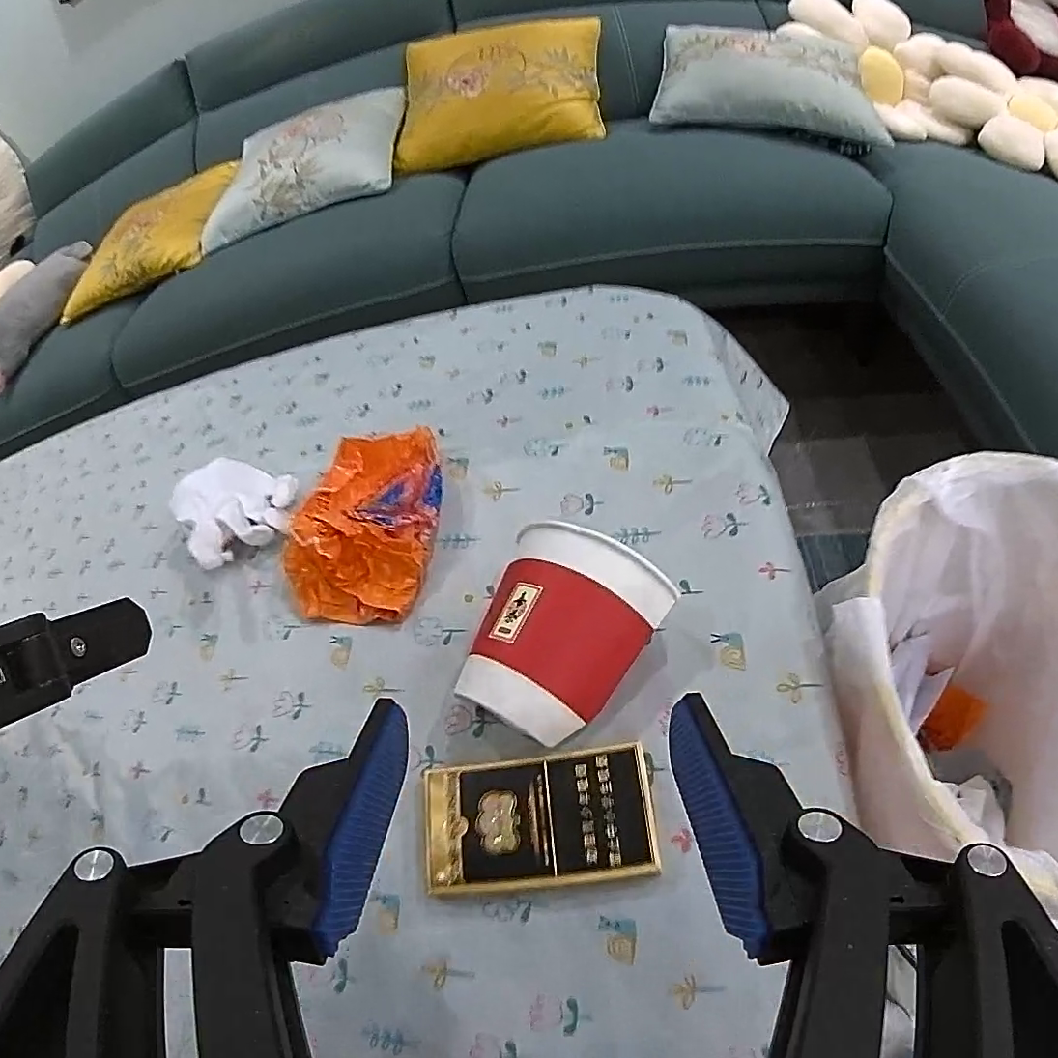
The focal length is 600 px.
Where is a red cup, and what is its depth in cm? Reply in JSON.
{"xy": [574, 610], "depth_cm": 24.0}
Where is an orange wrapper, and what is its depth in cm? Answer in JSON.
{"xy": [359, 545], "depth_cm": 30.3}
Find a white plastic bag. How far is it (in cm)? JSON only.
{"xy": [982, 566], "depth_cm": 30.2}
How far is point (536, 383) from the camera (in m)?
0.402
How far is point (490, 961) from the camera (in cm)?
19.7
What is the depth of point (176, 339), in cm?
85.9
